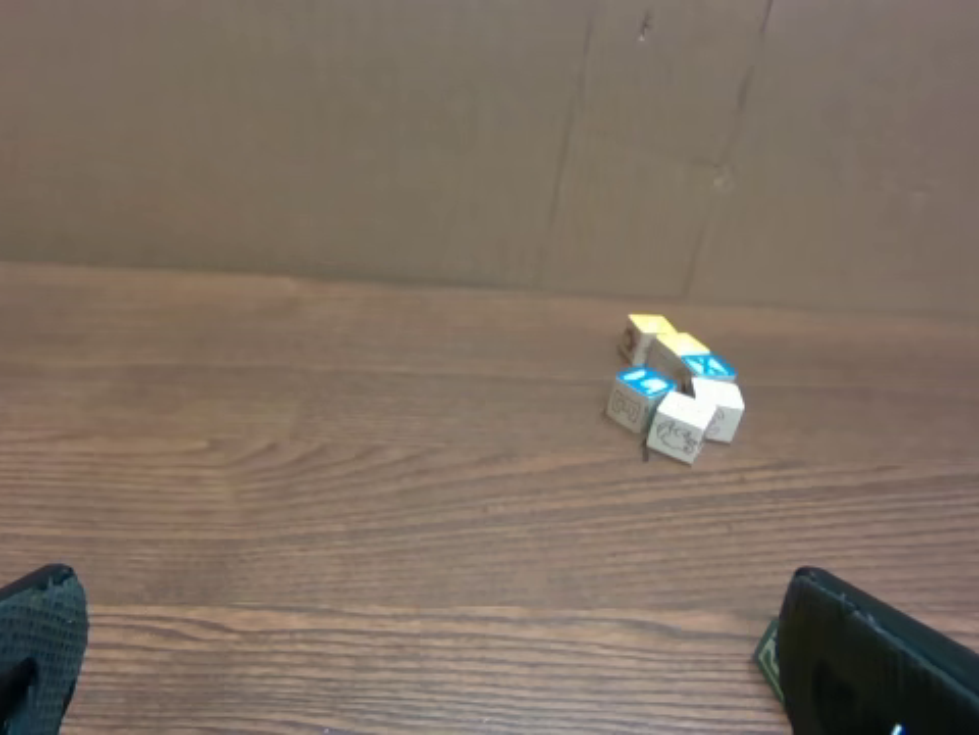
Along the viewing direction, how far away is the blue-faced cube seen at (645, 386)?
[A] 125.8 cm
[B] 73.4 cm
[C] 42.9 cm
[D] 25.0 cm
[C]
Planning a pinch grasp on the pale cube seen at (686, 415): how wide is it?
2.8 cm
How broad is the blue-faced cube seen at (645, 386)?
[A] 0.3 cm
[B] 1.5 cm
[C] 0.7 cm
[D] 3.1 cm
[D]
